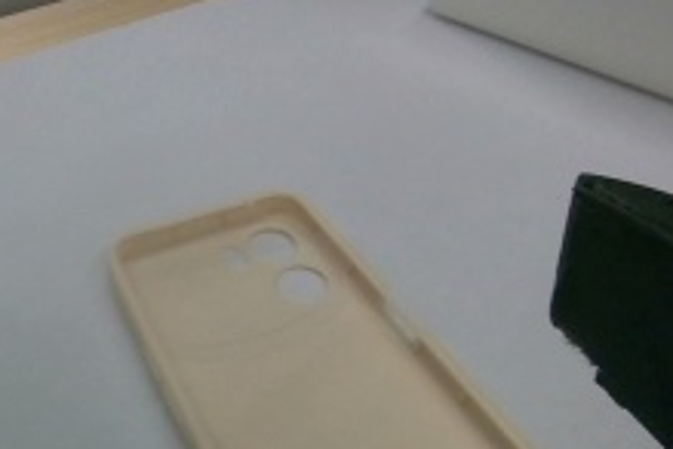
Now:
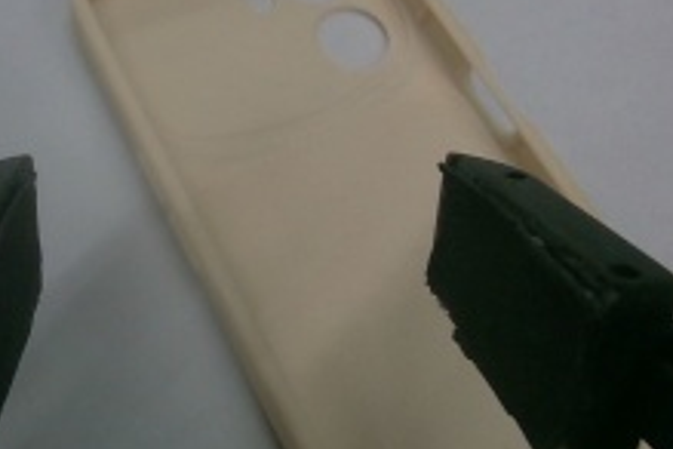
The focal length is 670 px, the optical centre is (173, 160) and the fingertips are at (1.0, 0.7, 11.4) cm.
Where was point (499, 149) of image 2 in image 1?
[410, 351]
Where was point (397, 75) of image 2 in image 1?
[334, 306]
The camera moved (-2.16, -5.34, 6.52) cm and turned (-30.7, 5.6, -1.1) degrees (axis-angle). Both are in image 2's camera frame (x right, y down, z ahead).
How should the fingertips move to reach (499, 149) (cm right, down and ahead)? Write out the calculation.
Match in image 1: (410, 351)
Lens distortion: small
Without the rotation = (410, 351) rotated by (30.7, -5.6, 1.1) degrees = (336, -14)
Disparity in x = 336 - 499 = -163 px
Pixels from centre = 336 - 173 = 163 px
Depth = (focal length * move right - pixels from centre * move ahead) / disparity = (670 * (-2.16) - 163 * 6.52) / (-163) = (-1447.2 - 1062.76) / (-163) = -2509.96 / (-163) = 15.4 cm
Right of the camera = (x - centre x) * depth / focal length = (499 - 173) * 15.4 / 670 = 7.5 cm
Down from the camera = (y - centre y) * depth / focal length = (149 - 160) * 15.4 / 670 = -0.3 cm
Offset = (right, down, depth) - fingertips = (7.5, -0.3, 15.4) - (1.0, 0.7, 11.4) = (6.5, -1.0, 4.0) cm
If I closed now, would that point be between the fingertips? no
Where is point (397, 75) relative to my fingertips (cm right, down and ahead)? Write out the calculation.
Match in image 1: (334, 306)
Lens distortion: small
Without the rotation = (334, 306) rotated by (30.7, -5.6, 1.1) degrees = (269, -60)
Disparity in y = -60 - 75 = -135 px
Pixels from centre = -60 - 160 = -220 px
Depth = (focal length * move down - pixels from centre * move ahead) / disparity = (670 * (-5.34) - (-220) * 6.52) / (-135) = (-3577.8 - (-1434.4)) / (-135) = -2143.4 / (-135) = 15.9 cm
Right of the camera = (x - centre x) * depth / focal length = (397 - 173) * 15.9 / 670 = 5.3 cm
Down from the camera = (y - centre y) * depth / focal length = (75 - 160) * 15.9 / 670 = -2.0 cm
Offset = (right, down, depth) - fingertips = (5.3, -2.0, 15.9) - (1.0, 0.7, 11.4) = (4.3, -2.7, 4.5) cm
If I closed now, would that point be between the fingertips? no
